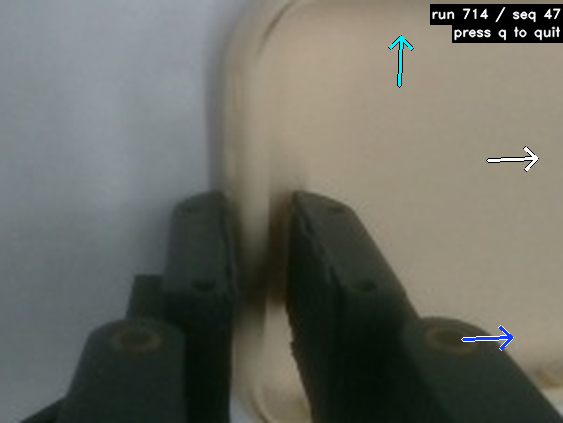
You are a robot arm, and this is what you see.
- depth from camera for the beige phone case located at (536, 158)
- 12.1 cm
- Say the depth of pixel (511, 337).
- 12.3 cm
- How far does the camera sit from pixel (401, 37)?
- 10.4 cm
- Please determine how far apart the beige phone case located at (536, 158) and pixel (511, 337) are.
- 3.4 cm
